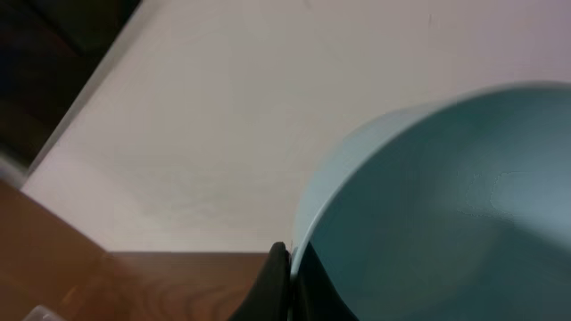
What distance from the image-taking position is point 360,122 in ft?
0.796

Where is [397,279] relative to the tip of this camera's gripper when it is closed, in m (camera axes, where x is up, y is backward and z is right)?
(-0.020, -0.035, 0.052)

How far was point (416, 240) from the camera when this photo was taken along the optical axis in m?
0.130

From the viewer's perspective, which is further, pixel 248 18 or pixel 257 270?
pixel 257 270

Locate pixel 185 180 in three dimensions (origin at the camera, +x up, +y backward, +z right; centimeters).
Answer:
(-3.2, -43.7, -14.7)

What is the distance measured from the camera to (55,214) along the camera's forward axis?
38.42 inches

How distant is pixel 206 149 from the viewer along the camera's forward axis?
1.172 ft

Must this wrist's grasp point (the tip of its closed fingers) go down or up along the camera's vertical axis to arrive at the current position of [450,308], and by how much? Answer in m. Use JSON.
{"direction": "down", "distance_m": 0.033}

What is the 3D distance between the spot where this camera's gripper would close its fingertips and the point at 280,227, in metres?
0.335

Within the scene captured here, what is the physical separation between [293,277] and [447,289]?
0.100 m

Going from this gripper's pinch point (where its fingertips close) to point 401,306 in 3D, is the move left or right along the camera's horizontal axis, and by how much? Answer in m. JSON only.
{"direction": "right", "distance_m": 0.053}

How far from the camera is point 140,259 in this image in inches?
32.47

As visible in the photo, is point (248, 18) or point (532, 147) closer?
point (532, 147)

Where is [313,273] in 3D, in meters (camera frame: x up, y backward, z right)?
(-0.028, -0.070, 0.007)

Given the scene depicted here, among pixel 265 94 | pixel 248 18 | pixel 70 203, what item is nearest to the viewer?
pixel 248 18

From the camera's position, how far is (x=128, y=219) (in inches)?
27.30

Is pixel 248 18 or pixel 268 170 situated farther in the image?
pixel 268 170

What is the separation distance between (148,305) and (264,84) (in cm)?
58.5

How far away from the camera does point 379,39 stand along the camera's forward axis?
193 millimetres

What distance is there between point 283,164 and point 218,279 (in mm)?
322

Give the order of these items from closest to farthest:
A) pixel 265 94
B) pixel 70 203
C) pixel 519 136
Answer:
pixel 519 136
pixel 265 94
pixel 70 203

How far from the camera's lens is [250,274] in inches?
19.06

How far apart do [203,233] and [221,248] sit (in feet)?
0.169

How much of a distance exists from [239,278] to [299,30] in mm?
420

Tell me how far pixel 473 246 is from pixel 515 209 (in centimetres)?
2.3

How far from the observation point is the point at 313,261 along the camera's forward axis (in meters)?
0.076

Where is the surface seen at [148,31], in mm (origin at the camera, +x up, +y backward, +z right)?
(117, -263, -123)
